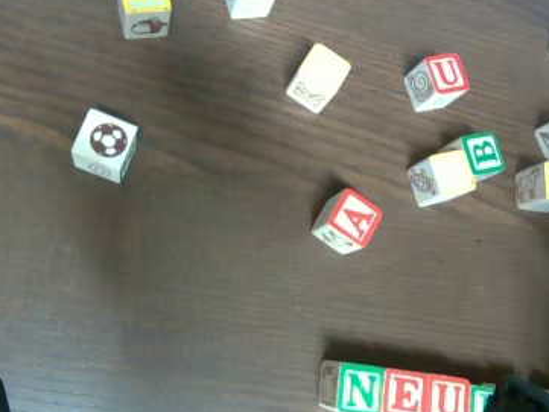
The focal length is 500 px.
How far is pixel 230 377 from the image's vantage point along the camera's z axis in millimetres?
304

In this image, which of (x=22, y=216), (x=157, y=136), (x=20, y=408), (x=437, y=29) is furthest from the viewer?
(x=437, y=29)

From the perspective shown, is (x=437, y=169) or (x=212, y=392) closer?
(x=212, y=392)

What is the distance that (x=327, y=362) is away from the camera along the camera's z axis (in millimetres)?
311

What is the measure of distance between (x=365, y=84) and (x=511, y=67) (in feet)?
0.467

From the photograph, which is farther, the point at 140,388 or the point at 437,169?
the point at 437,169

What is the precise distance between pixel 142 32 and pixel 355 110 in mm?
163

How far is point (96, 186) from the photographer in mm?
308

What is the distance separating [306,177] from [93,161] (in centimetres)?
14.5

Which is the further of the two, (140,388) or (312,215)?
(312,215)

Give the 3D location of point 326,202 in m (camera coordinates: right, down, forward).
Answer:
(0.036, -0.002, 0.352)

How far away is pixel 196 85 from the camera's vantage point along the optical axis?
34.6 cm

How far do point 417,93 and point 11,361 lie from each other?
13.18 inches

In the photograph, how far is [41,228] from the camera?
0.958 ft

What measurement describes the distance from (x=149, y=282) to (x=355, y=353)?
14.5cm

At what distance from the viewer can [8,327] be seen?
273 millimetres

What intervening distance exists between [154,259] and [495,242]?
257 mm

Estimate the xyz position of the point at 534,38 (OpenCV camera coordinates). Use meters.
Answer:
(0.227, -0.146, 0.453)

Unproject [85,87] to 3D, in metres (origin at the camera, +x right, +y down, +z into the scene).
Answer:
(-0.125, -0.078, 0.323)

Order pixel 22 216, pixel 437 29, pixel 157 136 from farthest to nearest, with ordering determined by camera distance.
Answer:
pixel 437 29 > pixel 157 136 > pixel 22 216

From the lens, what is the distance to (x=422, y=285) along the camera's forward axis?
1.178ft

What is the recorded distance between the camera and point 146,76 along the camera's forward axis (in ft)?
1.105

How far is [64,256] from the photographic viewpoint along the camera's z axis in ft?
0.959
